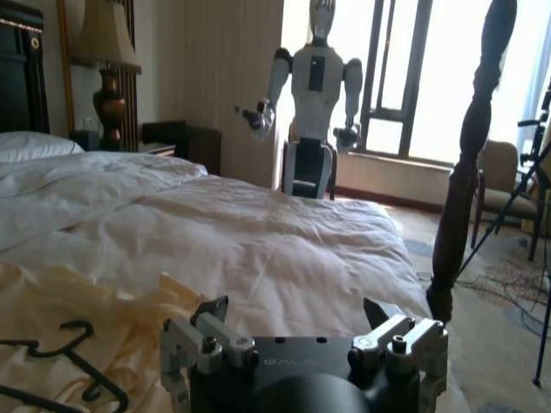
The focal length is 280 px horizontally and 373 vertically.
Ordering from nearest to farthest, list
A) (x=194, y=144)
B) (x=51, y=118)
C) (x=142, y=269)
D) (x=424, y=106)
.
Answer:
(x=142, y=269) → (x=51, y=118) → (x=194, y=144) → (x=424, y=106)

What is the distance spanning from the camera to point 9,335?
468 mm

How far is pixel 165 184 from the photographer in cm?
128.1

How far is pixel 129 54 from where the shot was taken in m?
2.030

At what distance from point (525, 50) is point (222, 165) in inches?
155.81

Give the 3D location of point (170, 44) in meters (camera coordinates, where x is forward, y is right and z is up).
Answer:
(3.150, -1.159, 1.339)

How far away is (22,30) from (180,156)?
46.36 inches

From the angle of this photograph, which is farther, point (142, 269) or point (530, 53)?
point (530, 53)

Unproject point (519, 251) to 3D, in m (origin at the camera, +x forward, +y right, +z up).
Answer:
(3.007, 2.647, -0.366)

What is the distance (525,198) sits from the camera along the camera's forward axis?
3040mm

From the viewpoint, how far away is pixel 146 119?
2870mm

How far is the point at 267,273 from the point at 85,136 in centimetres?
177.3

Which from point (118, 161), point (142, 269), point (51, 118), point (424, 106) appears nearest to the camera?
point (142, 269)

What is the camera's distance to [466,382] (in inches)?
52.42

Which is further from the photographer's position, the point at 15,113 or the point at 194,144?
the point at 194,144

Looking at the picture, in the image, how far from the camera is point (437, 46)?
3.917 meters

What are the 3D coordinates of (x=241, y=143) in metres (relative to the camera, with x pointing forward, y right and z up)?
(3.348, -0.402, 0.555)

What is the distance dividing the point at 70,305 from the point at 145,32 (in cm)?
273.9

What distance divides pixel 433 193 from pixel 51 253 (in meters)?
4.346

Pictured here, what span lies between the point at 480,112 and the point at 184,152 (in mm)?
2316

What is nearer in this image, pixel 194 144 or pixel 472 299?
pixel 472 299

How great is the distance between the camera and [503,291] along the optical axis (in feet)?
7.097

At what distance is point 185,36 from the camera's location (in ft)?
11.089
